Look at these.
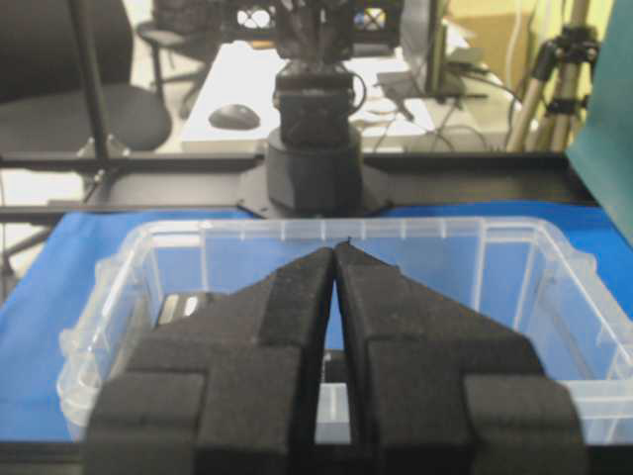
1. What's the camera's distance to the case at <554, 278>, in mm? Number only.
442
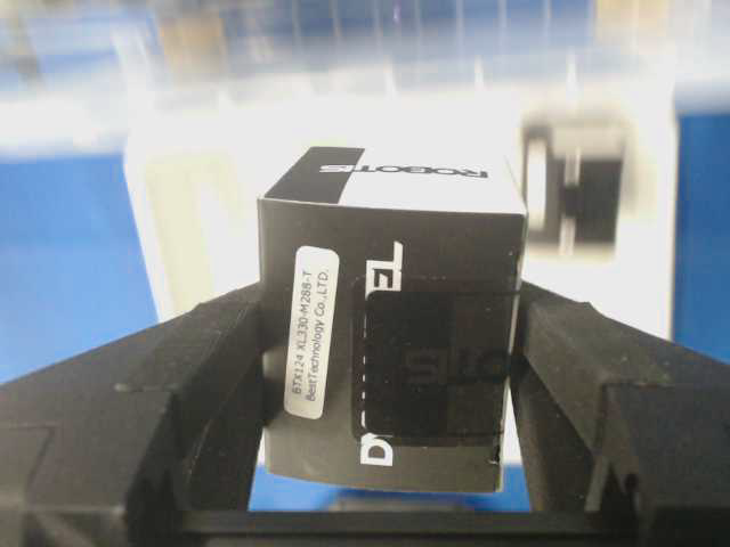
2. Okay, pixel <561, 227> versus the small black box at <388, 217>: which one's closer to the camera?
small black box at <388, 217>
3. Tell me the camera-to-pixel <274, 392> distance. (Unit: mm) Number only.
141
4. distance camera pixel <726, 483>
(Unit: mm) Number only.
73
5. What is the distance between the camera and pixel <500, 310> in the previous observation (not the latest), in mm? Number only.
505
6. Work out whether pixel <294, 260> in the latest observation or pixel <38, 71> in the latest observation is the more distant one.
pixel <38, 71> in the latest observation
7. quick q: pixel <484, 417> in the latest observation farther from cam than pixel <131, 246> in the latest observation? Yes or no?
No
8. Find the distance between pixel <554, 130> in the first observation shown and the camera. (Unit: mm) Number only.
1047
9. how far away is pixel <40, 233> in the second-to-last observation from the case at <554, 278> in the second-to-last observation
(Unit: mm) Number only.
648
